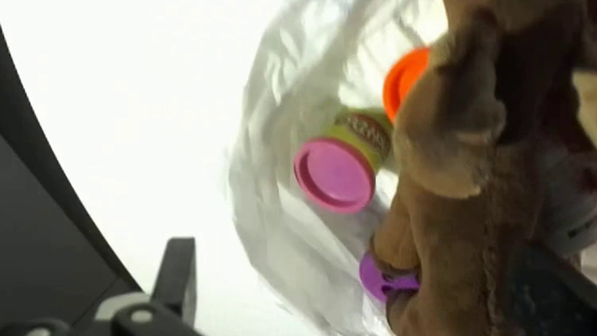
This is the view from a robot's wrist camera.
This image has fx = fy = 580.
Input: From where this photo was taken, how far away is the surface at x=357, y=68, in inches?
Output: about 13.8 inches
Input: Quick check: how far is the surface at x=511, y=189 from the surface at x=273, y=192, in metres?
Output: about 0.181 metres
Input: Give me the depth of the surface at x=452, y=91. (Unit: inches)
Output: about 7.8 inches
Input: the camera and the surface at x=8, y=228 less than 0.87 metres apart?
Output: no
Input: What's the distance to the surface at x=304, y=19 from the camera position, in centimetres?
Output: about 28.9 centimetres
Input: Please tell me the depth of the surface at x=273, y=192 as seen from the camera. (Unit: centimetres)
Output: about 38.3 centimetres
